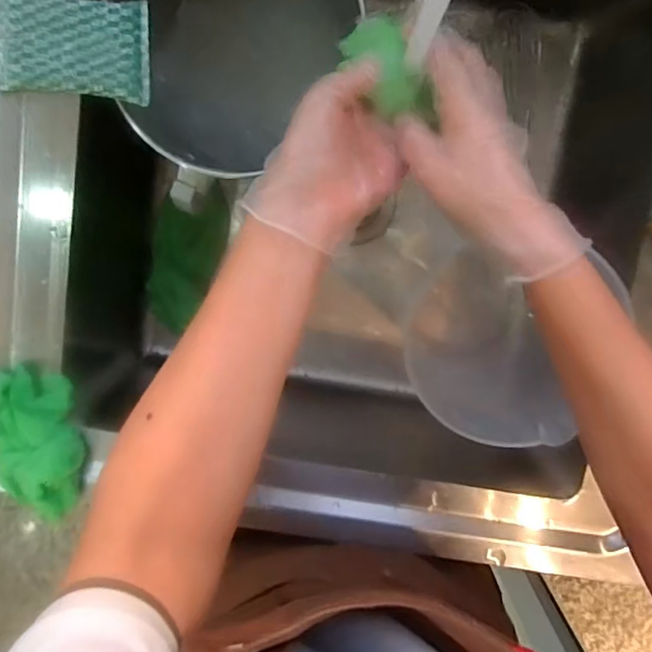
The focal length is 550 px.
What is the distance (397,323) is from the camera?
74.2cm

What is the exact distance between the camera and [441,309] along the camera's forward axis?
0.726 m

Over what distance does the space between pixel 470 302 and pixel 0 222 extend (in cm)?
53.1

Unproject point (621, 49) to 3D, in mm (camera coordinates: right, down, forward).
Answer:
(309, -292, 568)

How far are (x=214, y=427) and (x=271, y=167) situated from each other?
0.521ft

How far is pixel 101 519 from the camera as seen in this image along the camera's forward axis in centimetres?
27.8

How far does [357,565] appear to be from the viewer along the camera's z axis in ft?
1.638

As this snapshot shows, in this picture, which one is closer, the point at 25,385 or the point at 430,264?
the point at 25,385

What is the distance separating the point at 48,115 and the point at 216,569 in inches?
15.55

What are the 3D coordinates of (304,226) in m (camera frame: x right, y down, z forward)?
(-0.013, -0.062, 0.331)

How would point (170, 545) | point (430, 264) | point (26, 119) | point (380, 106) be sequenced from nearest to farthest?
point (170, 545) < point (380, 106) < point (26, 119) < point (430, 264)

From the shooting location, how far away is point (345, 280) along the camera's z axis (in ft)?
2.408

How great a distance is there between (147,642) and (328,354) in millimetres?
534

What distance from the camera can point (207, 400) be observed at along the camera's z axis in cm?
30.1

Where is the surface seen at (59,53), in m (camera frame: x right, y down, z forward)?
(-0.220, -0.226, 0.439)

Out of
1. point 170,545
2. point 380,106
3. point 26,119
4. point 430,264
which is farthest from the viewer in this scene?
point 430,264

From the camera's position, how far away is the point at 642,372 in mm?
335

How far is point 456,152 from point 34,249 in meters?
0.377

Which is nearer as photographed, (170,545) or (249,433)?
(170,545)

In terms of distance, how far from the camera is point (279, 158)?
33.6cm

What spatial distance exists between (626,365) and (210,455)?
0.809 feet

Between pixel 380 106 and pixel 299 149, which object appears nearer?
pixel 299 149

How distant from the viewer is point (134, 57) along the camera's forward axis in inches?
17.48
